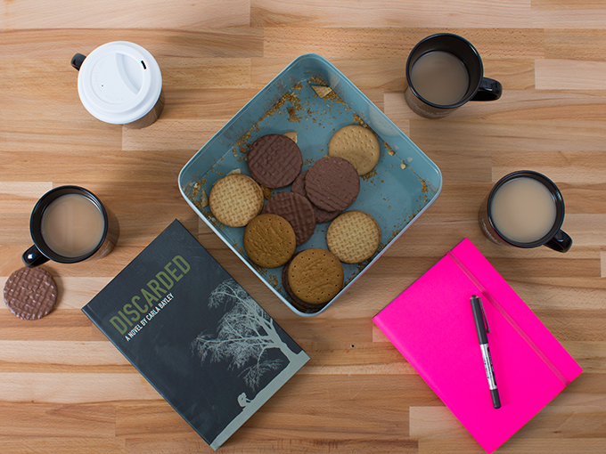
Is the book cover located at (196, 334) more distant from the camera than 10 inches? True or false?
true
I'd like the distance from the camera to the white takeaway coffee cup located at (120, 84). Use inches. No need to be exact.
22
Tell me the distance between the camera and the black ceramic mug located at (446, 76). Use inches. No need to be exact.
23
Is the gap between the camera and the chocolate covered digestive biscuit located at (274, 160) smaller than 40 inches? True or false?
true
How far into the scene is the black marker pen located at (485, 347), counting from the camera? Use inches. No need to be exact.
23
